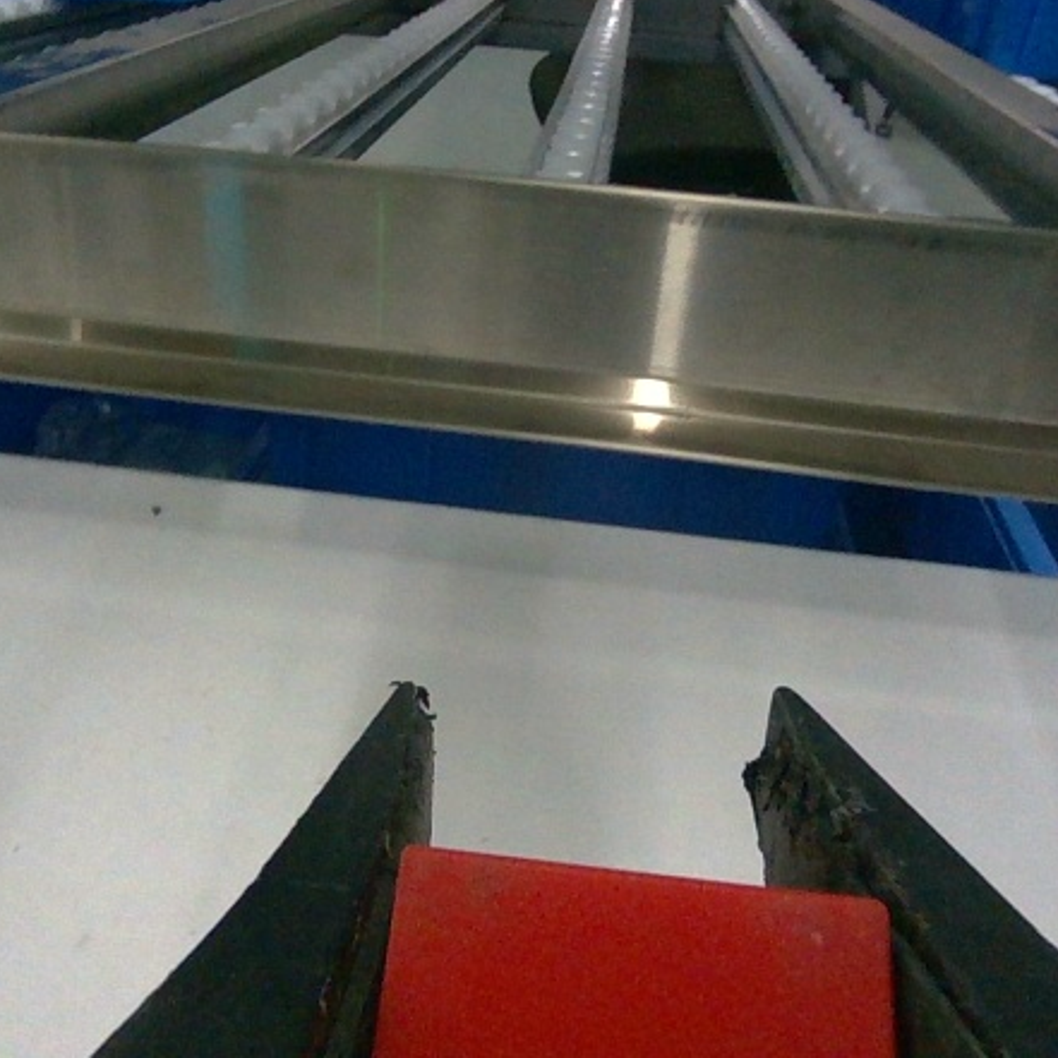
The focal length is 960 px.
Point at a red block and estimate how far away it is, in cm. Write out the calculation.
Location: (519, 960)
Edges: (389, 952), (888, 952)
Span in the image = 888 - 389 = 499 px
Physical span ~ 3.4 cm
Depth = focal length * physical span / span in the image = 960 * 3.4 / 499 = 6.5 cm
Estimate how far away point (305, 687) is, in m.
0.38
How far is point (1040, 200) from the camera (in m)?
0.43
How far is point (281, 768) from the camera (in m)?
0.35
